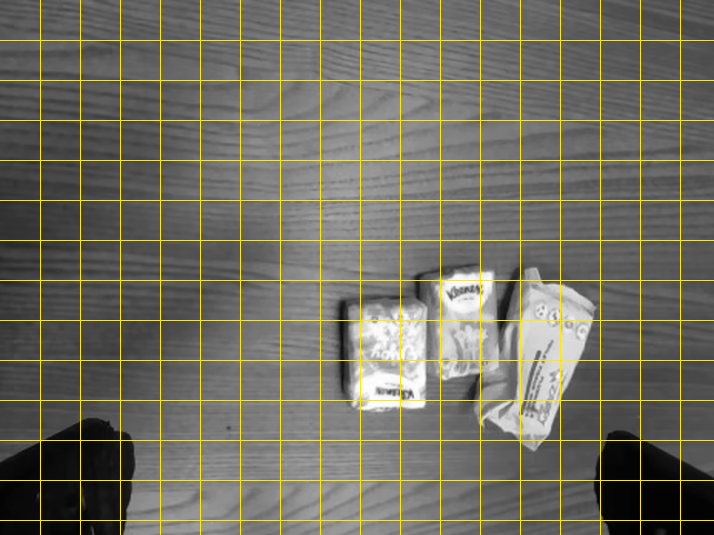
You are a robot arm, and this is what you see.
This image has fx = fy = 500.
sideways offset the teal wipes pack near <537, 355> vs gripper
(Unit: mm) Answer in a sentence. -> To be in line with the teal wipes pack near <537, 355>, the fingertips should slide 130 mm to the right.
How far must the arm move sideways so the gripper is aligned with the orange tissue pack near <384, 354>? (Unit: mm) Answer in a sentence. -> Centering the tool tip on the orange tissue pack near <384, 354> calls for a sideways translation of 15 mm to the right.
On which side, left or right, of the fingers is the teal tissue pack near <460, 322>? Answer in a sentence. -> From the hand's current position, the teal tissue pack near <460, 322> is to the right.
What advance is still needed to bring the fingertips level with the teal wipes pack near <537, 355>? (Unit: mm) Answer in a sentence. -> The forward offset of the teal wipes pack near <537, 355> from the gripper's fingertips along the tool axis is 235 mm.
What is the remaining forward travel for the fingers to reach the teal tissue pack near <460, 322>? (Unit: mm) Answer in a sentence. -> In the gripper's forward direction, the gap from the tips to the teal tissue pack near <460, 322> measures 222 mm.
